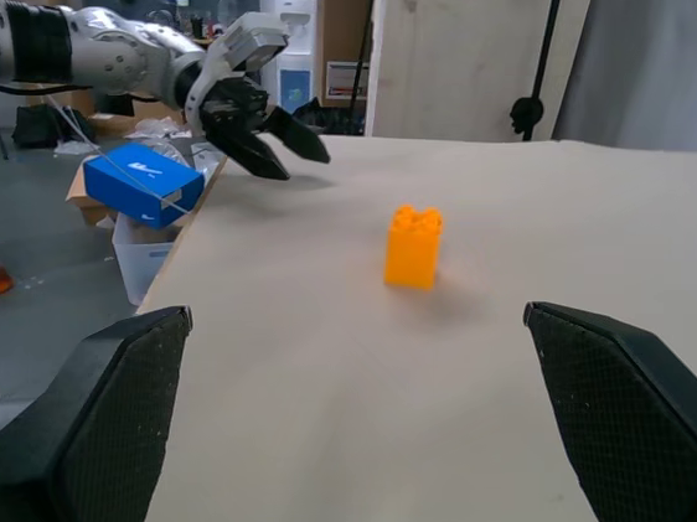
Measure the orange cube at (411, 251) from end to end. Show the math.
Actual size ~ 4.7 cm
Endpoints: (407, 285), (417, 213)
Size in the image = sqrt((417 - 407)**2 + (285 - 213)**2) = 73 px
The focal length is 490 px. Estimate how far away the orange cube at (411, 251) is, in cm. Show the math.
Depth = focal length * actual size / size in the image = 490 * 4.7 / 73 = 31.5 cm
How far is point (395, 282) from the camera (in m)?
0.32
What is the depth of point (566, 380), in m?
0.09
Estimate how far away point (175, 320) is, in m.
0.10
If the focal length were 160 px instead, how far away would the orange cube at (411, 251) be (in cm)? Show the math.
Depth = focal length * actual size / size in the image = 160 * 4.7 / 73 = 10.3 cm
